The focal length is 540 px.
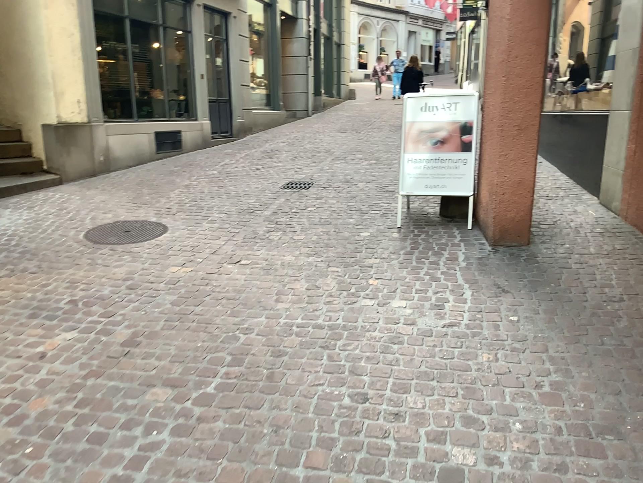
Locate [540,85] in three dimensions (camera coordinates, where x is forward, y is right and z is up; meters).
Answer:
(3.85, 1.61, 1.12)

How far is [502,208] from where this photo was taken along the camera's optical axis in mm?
4027

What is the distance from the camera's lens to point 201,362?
274 centimetres

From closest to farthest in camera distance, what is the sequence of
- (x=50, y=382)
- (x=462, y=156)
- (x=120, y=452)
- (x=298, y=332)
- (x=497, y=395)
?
(x=120, y=452) → (x=497, y=395) → (x=50, y=382) → (x=298, y=332) → (x=462, y=156)

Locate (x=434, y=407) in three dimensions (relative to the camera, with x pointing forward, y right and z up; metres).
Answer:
(2.29, 0.51, -0.71)

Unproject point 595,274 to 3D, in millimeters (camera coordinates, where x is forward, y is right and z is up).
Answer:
(3547, 1850, -215)

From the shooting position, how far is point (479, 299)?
3279 mm

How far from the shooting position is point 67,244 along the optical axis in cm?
472

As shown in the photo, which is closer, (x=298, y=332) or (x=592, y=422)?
(x=592, y=422)

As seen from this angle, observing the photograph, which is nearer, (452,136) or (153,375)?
(153,375)

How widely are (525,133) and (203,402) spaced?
292 centimetres

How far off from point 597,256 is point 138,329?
3.18 meters

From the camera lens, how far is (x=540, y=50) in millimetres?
3766

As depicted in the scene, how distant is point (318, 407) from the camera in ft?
7.61

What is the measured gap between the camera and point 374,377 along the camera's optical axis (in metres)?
2.53

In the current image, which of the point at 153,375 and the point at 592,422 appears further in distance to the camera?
the point at 153,375

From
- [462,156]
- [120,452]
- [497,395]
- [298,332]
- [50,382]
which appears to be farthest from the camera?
[462,156]

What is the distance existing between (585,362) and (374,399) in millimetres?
1059

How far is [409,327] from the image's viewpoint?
2992 mm

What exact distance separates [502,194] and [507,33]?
1.13 m

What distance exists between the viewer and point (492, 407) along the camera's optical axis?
89.3 inches

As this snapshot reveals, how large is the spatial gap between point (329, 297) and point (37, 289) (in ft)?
6.75

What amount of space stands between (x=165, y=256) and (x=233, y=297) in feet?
3.58
